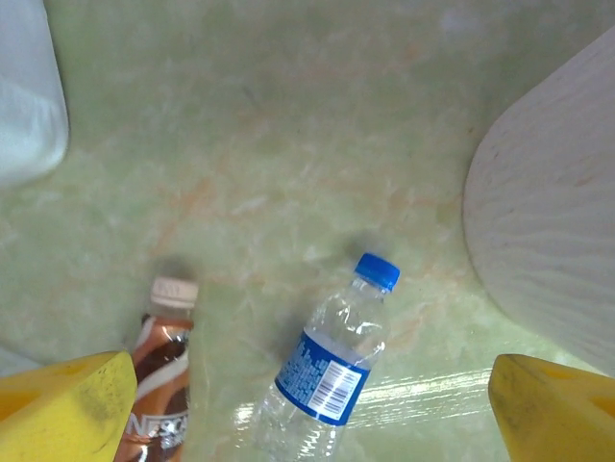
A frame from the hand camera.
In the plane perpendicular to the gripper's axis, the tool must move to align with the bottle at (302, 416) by one centimetre to the left and fifteen centimetres down.
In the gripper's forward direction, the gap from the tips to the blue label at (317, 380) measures ten centimetres.
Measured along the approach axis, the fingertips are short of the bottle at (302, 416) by nine centimetres.
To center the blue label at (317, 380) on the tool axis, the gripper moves zero centimetres to the right and thirteen centimetres down.
